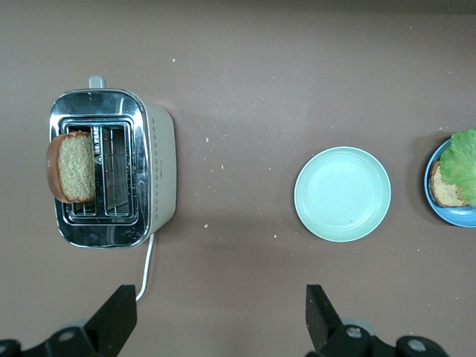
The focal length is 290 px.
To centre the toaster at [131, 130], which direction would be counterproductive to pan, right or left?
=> Right.
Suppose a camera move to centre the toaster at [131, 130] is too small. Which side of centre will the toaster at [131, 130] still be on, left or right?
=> Left.
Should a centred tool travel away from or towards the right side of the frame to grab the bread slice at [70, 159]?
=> Away from.
